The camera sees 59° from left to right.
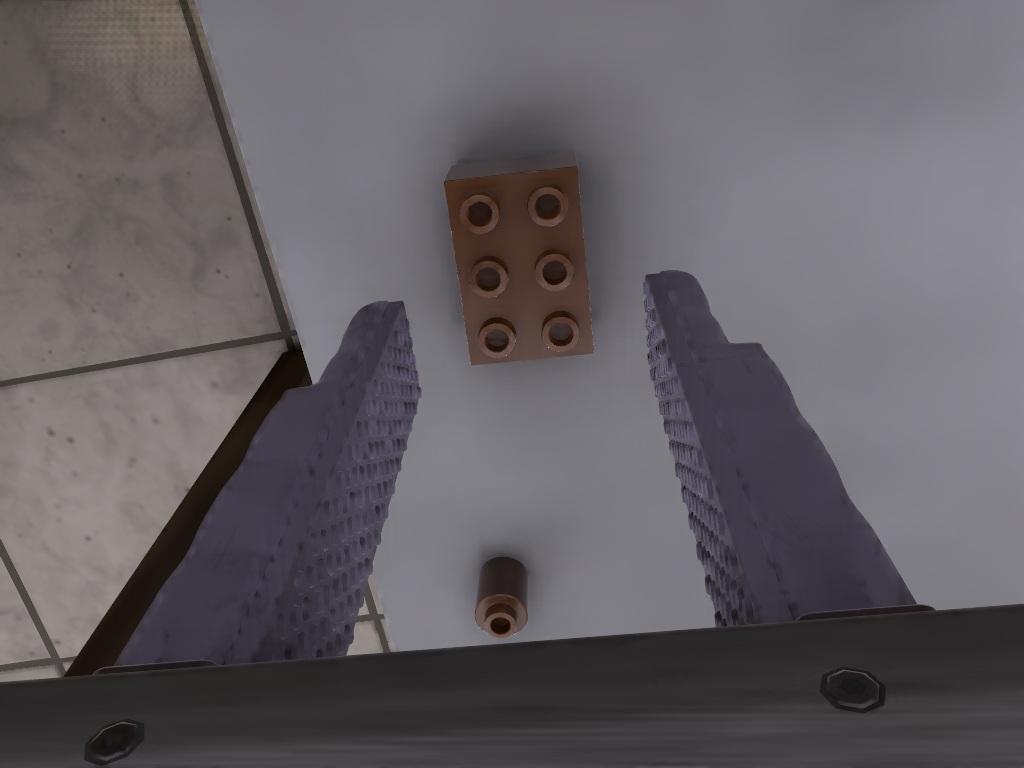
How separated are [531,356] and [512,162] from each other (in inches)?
1.91

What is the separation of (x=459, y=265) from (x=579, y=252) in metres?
0.029

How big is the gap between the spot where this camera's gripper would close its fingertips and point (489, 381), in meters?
0.051

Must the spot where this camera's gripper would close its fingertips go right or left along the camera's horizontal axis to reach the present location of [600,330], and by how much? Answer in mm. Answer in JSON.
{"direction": "right", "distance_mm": 20}

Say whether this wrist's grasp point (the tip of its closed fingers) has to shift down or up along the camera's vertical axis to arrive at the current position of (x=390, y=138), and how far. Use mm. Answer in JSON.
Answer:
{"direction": "up", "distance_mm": 51}

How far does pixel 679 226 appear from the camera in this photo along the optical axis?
0.237 m

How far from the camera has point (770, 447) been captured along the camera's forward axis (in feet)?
0.408

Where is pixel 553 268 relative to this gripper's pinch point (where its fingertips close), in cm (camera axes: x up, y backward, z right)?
(1.7, -1.4, 0.6)

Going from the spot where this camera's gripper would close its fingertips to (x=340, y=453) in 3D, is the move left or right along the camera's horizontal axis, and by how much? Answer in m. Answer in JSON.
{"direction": "left", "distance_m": 0.030}

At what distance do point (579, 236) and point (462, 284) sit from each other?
31mm

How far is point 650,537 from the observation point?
0.909ft

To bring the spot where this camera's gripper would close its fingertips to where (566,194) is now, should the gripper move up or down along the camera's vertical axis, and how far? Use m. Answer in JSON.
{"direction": "up", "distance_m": 0.034}

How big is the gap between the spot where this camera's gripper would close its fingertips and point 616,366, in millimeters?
53

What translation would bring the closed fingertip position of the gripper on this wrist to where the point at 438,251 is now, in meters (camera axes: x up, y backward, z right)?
(0.024, -0.034, -0.023)

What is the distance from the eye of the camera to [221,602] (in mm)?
107

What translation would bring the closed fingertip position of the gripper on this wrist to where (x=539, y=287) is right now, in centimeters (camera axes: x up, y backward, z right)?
(1.3, -1.7, 0.3)

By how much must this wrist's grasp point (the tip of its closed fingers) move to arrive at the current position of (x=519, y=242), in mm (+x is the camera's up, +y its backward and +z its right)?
(23, -13, -2)

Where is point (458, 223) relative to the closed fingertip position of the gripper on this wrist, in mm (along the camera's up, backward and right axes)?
(28, -11, -17)

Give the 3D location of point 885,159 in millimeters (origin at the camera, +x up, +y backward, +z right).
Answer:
(56, -228, 93)

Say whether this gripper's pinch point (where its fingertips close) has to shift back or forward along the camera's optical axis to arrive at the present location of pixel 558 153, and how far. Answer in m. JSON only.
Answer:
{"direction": "forward", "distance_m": 0.022}
